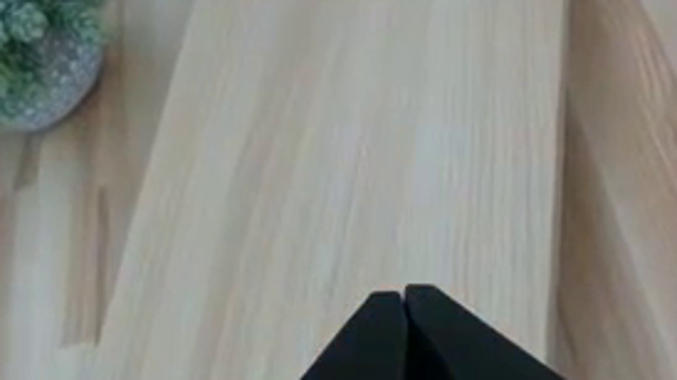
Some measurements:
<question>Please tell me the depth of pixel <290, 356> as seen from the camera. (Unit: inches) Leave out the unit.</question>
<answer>12.1</answer>
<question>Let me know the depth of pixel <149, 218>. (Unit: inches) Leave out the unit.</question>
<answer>14.5</answer>
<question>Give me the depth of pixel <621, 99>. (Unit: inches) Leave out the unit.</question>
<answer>13.6</answer>
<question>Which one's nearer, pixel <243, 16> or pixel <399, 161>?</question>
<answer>pixel <399, 161></answer>
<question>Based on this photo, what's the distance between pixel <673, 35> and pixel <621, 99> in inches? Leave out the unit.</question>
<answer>1.5</answer>
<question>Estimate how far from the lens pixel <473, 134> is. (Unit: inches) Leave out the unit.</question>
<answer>12.5</answer>
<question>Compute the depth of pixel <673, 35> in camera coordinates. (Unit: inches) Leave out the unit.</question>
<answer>13.7</answer>
